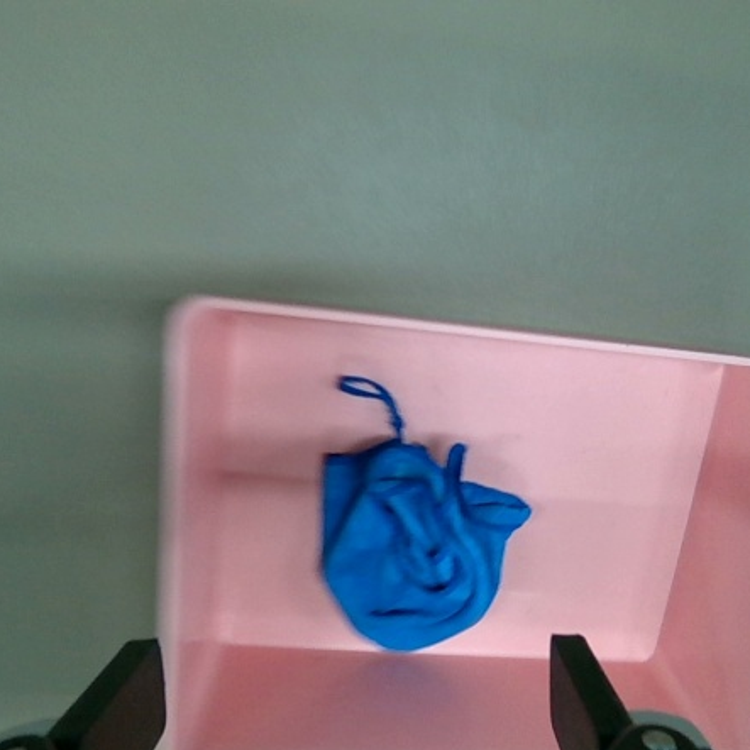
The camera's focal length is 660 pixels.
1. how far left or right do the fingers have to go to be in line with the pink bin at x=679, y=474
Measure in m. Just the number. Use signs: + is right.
+0.190
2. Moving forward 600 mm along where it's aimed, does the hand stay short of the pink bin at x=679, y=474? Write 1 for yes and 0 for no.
0
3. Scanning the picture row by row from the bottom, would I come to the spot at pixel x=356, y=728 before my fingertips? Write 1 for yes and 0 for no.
1
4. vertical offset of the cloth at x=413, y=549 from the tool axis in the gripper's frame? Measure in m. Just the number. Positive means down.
+0.041
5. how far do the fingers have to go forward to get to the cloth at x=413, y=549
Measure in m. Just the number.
0.195
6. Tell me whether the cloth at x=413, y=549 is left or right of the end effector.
right
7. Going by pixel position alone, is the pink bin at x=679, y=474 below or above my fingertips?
above
